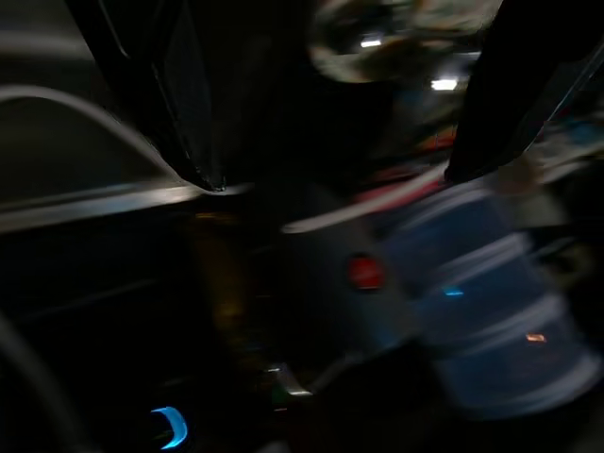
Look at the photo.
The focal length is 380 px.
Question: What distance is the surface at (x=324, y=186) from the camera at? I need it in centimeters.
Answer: 43.2cm

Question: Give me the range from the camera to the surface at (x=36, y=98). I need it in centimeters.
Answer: 39.5cm

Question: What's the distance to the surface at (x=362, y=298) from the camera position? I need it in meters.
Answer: 0.409m

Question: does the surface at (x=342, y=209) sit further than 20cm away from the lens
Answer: yes

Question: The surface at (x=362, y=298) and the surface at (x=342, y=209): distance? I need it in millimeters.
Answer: 101mm

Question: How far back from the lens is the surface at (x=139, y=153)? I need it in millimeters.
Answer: 428mm

